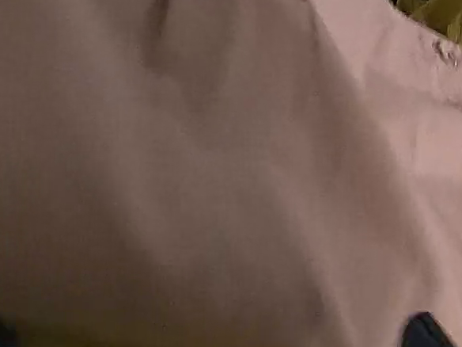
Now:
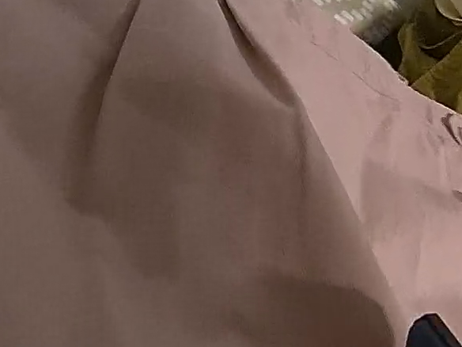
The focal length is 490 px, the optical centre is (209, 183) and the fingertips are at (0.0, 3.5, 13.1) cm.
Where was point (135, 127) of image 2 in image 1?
[191, 19]
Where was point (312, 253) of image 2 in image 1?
[329, 123]
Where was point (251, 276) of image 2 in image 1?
[284, 130]
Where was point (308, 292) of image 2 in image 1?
[329, 147]
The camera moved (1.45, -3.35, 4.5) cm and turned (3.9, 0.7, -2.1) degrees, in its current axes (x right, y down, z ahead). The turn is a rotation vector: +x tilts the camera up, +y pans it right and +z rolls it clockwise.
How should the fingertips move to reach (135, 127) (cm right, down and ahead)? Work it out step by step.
Same point in image 1: (191, 19)
Lens distortion: too large to triangulate
Depth ≈ 12.6 cm
Right of the camera = (x - centre x) · depth / focal length = (135 - 209) · 12.6 / 490 = -1.9 cm
Down from the camera = (y - centre y) · depth / focal length = (127 - 183) · 12.6 / 490 = -1.4 cm
From the fingertips = (right, down, depth) - fingertips = (-1.9, -1.4, 12.6) - (0.0, 3.5, 13.1) = (-1.9, -4.9, -0.5) cm
If I closed now, would that point be between the fingertips? no
